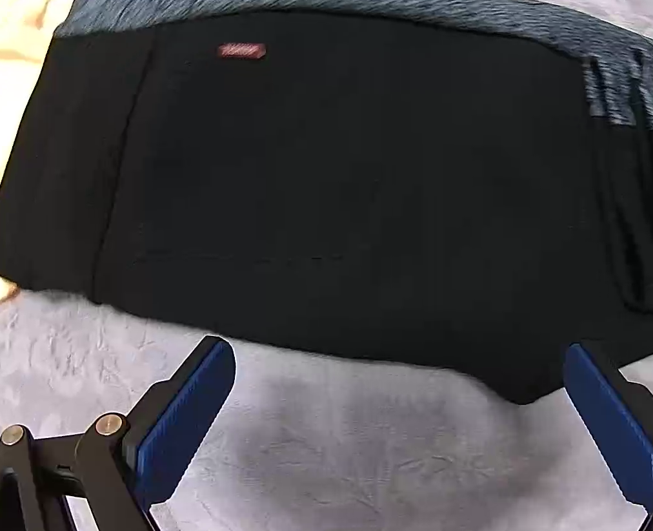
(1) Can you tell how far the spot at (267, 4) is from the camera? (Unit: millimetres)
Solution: ~194 millimetres
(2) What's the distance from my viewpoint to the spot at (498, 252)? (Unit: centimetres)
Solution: ~17.4 centimetres
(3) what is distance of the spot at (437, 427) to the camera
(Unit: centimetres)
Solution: ~18.8 centimetres
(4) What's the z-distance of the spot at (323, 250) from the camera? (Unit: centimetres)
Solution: ~18.0 centimetres
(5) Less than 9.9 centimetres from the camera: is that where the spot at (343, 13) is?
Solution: nope
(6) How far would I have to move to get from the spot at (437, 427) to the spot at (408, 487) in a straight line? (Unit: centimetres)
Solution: ~3.7 centimetres
